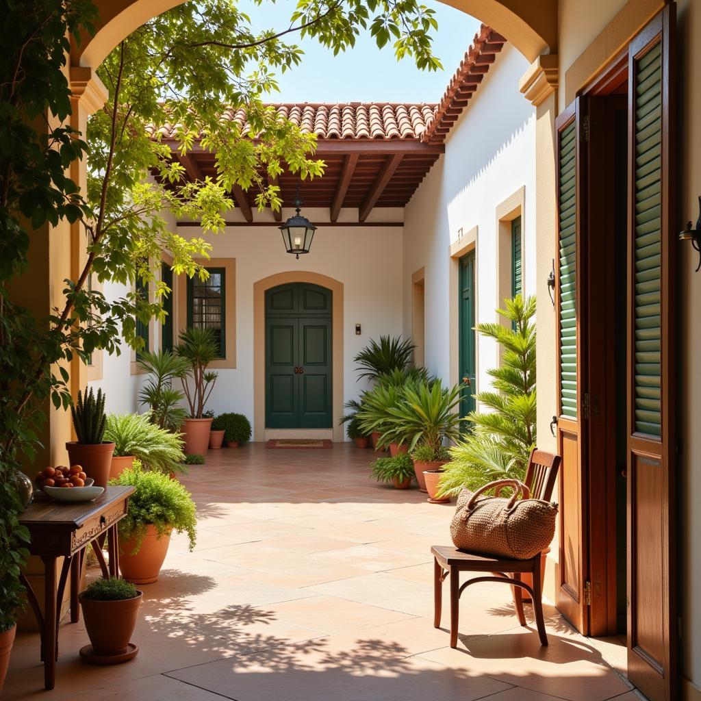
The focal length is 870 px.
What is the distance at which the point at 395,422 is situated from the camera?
9.01 meters

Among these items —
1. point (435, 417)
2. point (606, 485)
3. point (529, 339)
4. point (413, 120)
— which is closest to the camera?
point (606, 485)

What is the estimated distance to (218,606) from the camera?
4621 mm

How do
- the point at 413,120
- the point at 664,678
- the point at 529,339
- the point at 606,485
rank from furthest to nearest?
the point at 413,120 > the point at 529,339 > the point at 606,485 > the point at 664,678

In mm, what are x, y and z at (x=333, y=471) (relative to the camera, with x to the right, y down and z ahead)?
(-205, 1422, 10297)

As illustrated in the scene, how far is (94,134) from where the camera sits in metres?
5.53

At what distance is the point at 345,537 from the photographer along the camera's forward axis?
21.1 feet

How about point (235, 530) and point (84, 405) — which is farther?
point (235, 530)

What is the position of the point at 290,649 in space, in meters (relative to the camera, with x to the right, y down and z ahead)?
(-0.27, 1.34, 3.91)

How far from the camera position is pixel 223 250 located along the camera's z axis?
45.1 ft

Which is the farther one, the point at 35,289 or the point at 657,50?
the point at 35,289

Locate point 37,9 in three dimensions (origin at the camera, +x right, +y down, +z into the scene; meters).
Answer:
(-1.16, -1.26, 3.24)

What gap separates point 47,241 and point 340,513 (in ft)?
13.1

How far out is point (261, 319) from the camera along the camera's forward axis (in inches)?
545

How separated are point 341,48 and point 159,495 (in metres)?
2.82

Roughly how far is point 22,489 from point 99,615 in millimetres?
619

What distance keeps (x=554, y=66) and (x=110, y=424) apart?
4.13m

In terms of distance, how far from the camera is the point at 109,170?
4852 millimetres

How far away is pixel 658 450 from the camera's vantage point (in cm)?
311

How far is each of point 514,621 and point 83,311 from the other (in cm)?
256

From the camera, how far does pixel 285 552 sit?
19.4 ft

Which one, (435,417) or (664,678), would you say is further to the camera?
(435,417)

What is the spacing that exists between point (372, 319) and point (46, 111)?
10097 mm
